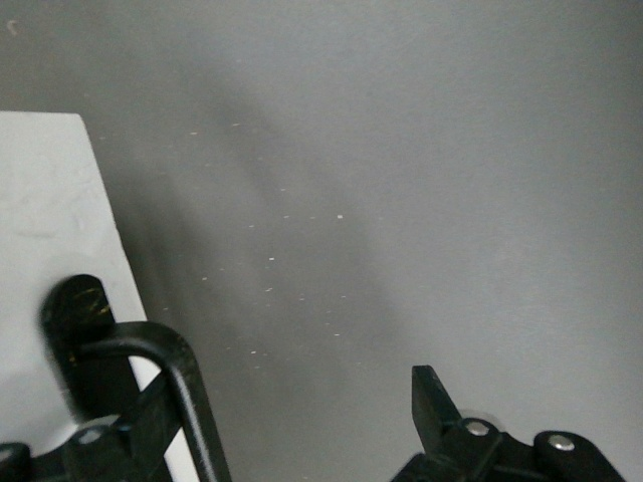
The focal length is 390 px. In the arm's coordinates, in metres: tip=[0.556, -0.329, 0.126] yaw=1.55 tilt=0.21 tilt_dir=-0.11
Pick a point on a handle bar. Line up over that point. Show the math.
Handle bar: pixel (186, 392)
Going straight down, the gripper lands at: (313, 276)
Gap right in the picture ~ -0.038 m
Gap up in the picture ~ 0.018 m (measured in the arm's xy plane; from this camera angle, the point appears below the landing spot)
Picture right, in the arm's axes = (cos(yaw), sin(yaw)) = (cos(1.55), sin(1.55)) = (0.021, 1.000)
Picture up, in the arm's axes = (-sin(yaw), cos(yaw)) = (-1.000, 0.021)
Move = gap right * picture right + gap up * picture up = -0.038 * (0.021, 1.000) + 0.018 * (-1.000, 0.021) = (-0.019, -0.038) m
New position = tip + move = (0.556, -0.329) + (-0.019, -0.038) = (0.537, -0.367) m
Distance to move = sqrt((-0.019)**2 + (-0.038)**2) = 0.042 m
Lined up to begin with (within 0.02 m)? 0.042 >= 0.02, so no
